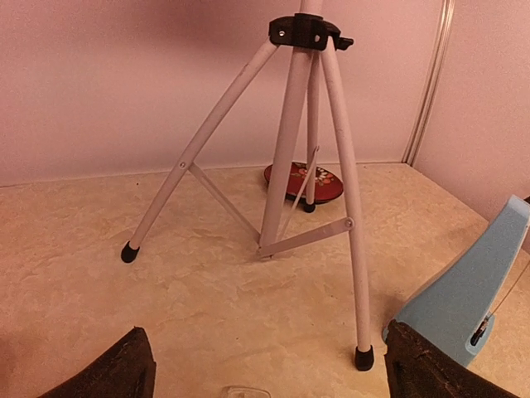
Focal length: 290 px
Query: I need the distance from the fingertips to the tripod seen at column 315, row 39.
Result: 22.2 centimetres
